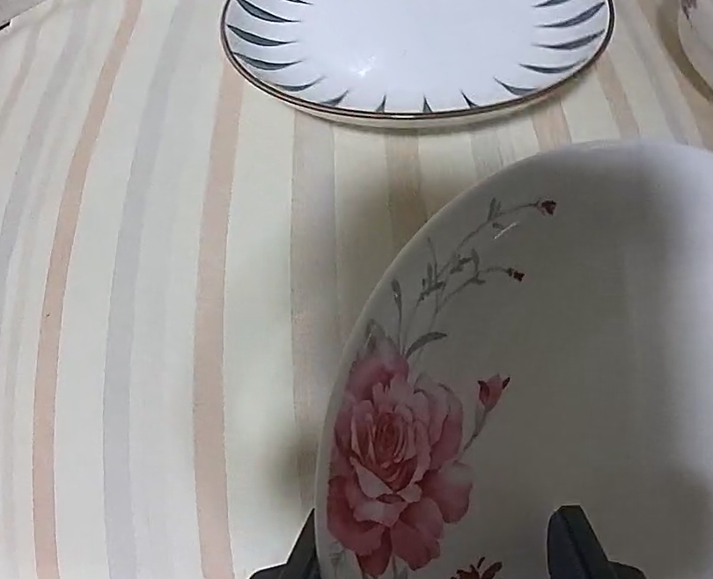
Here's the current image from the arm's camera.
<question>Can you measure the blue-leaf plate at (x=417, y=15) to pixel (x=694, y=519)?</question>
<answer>289mm.</answer>
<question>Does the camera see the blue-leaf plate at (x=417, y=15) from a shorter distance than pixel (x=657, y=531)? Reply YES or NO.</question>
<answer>NO.</answer>
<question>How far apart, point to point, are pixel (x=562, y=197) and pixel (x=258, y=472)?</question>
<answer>153mm.</answer>
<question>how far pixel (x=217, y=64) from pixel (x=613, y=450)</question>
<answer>288mm.</answer>
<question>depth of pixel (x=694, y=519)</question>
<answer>134mm.</answer>
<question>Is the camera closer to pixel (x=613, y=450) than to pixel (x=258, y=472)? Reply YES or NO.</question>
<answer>YES.</answer>
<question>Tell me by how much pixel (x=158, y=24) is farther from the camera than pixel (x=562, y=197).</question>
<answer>197mm.</answer>
